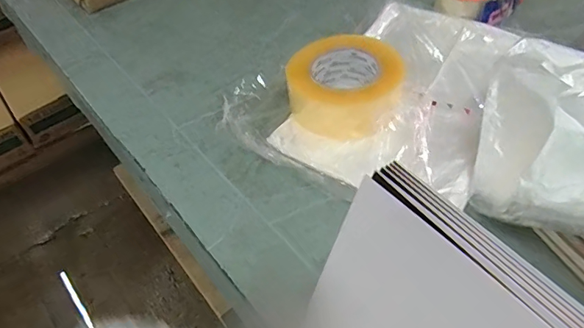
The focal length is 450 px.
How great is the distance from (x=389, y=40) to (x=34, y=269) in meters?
1.397

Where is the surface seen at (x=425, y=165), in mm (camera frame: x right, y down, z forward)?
(137, 2, 461)

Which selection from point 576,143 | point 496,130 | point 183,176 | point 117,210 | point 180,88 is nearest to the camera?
point 576,143

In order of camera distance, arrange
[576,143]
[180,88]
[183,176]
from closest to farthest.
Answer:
[576,143], [183,176], [180,88]

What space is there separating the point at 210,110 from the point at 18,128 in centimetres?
131.1

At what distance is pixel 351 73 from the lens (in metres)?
0.580

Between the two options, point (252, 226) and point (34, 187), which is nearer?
point (252, 226)

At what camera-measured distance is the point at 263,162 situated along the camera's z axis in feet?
1.641

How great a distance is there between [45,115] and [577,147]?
1.667 meters

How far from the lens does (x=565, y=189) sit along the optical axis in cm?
35.8

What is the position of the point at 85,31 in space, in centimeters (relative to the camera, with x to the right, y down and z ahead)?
(-34.3, -21.9, 74.5)

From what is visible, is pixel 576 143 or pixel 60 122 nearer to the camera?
pixel 576 143

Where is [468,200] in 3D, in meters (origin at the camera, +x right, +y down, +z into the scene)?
(0.176, 0.036, 0.446)

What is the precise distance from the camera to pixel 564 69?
41.4 cm

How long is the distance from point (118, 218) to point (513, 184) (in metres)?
1.390

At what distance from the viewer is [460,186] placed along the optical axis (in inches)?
17.92

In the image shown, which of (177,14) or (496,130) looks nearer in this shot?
(496,130)

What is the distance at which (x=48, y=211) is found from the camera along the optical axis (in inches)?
62.59

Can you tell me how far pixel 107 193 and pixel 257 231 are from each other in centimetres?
128.1

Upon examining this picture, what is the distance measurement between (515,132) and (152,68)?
1.590 feet

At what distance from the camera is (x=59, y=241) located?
153.9 cm

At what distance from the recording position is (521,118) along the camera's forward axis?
1.335 feet

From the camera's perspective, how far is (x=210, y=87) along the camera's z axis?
595 mm
